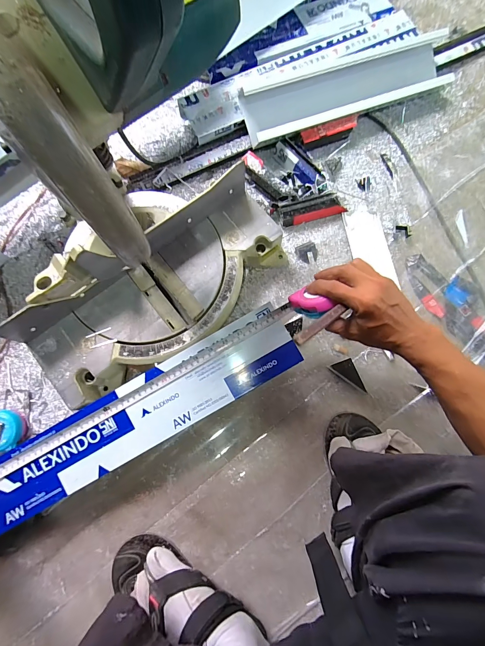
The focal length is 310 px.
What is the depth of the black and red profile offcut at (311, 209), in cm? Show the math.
Opposite edges: (278, 217), (339, 201)
Real size ~ 12.8 cm
Size in the image = sqrt((339 - 278)**2 + (217 - 201)**2) = 63 px
Distance = focal length * real size / size in the image = 310 * 12.8 / 63 = 63.0 cm
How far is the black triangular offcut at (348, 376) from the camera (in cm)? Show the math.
Opposite edges: (349, 358), (366, 393)
Real size ~ 7.1 cm
Size in the image = sqrt((366 - 349)**2 + (393 - 358)**2) = 39 px
Distance = focal length * real size / size in the image = 310 * 7.1 / 39 = 56.4 cm
